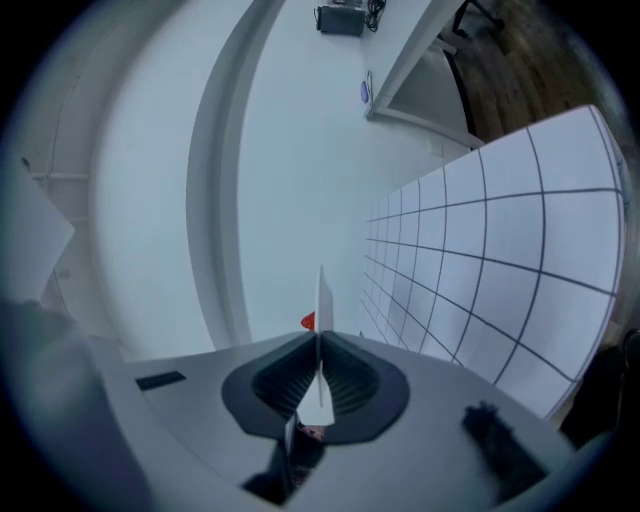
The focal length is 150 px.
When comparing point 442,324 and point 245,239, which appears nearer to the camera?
point 442,324

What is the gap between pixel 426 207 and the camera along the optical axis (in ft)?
0.712

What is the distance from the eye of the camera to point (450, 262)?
0.166m

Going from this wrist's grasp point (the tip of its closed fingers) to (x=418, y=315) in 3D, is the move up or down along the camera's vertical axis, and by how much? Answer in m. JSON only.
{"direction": "down", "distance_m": 0.051}

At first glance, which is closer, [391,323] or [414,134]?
[391,323]

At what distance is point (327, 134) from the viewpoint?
523 mm

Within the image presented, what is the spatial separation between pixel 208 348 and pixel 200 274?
17.86 inches

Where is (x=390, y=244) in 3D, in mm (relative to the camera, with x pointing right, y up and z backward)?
(177, 30, -357)

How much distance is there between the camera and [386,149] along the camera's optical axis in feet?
1.766

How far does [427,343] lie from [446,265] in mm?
127

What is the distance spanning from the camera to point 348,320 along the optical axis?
0.731 meters

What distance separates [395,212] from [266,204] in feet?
1.627

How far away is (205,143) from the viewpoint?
46.2 centimetres

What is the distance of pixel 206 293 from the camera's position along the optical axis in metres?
0.603

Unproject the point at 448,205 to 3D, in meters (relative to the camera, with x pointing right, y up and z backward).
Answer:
(0.181, 0.072, -0.167)

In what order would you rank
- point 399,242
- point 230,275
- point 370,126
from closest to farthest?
point 399,242
point 370,126
point 230,275

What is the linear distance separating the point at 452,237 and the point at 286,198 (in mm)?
571

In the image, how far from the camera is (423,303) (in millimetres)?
217

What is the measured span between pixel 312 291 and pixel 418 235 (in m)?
0.534

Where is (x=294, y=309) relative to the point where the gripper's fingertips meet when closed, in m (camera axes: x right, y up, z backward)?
(-0.120, -0.210, -0.606)

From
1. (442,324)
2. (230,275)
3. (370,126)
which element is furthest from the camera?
(230,275)

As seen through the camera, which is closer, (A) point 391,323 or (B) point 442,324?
(B) point 442,324

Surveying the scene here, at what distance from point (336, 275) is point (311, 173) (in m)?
0.450

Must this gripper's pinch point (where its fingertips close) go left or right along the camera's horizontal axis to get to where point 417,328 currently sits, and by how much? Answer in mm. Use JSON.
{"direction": "right", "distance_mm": 178}

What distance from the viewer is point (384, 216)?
0.396 m

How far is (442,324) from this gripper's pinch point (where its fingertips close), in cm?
19.4

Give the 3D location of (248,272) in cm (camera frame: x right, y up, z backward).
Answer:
(-33.7, -7.6, -66.5)
